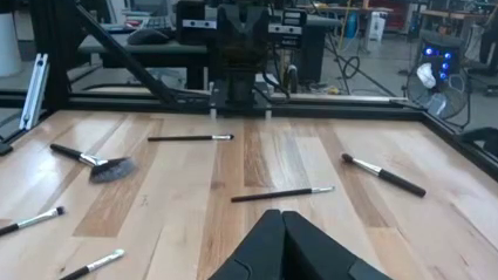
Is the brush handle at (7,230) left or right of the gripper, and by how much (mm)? left by 255 mm
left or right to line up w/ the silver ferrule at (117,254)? left
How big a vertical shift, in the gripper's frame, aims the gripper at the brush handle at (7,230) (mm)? down by 150 mm
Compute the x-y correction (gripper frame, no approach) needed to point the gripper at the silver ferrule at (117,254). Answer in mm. left by 134 mm / down by 160 mm
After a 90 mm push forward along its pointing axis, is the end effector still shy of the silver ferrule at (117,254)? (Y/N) Y
